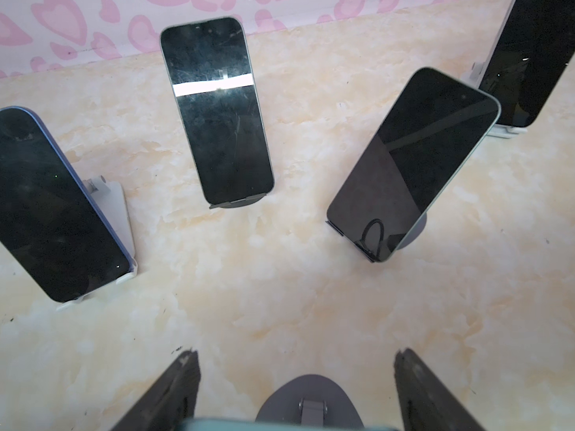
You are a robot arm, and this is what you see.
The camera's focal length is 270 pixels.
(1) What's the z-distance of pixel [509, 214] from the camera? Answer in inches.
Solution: 10.4
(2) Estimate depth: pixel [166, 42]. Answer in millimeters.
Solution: 223
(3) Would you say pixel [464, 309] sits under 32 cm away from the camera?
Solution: yep
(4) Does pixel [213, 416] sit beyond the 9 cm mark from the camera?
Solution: yep
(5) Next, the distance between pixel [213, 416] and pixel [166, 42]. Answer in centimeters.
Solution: 28.4
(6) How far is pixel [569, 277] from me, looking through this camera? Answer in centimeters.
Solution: 23.1
